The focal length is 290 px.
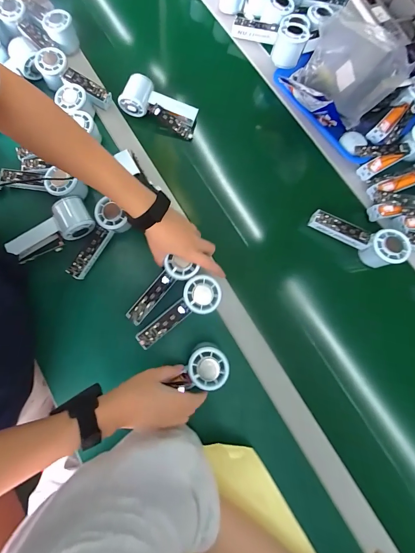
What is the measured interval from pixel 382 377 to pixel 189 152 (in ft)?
5.150

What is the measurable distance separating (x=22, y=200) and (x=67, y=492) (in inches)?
17.77

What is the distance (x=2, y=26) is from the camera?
1.497 feet

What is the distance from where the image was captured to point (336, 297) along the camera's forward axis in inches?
84.06

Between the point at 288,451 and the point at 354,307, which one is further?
the point at 354,307

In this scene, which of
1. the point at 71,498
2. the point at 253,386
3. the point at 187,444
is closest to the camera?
the point at 71,498

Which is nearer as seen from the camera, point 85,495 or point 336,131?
point 85,495

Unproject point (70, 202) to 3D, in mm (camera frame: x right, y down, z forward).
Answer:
(-238, -134, 460)

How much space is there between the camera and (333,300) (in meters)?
2.133

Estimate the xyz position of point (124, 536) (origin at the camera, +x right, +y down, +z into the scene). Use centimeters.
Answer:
(-7.4, 20.6, 27.9)

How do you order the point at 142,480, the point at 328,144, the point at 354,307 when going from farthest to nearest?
the point at 354,307, the point at 328,144, the point at 142,480

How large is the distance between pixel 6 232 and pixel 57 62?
1.085ft

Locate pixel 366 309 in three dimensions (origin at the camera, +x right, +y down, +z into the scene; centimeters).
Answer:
(94.5, 14.4, 200.9)

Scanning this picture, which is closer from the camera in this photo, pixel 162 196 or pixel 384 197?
pixel 162 196

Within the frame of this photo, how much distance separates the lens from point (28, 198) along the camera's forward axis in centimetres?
49.8

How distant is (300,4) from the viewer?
0.559 meters

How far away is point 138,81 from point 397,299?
6.402 ft

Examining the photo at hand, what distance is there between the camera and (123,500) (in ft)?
1.030

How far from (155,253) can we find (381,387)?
174.0 cm

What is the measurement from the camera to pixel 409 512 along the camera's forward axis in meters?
0.761

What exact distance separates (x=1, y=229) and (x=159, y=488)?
46.8 centimetres

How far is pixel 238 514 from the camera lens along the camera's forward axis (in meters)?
0.489

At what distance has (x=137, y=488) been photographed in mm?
338
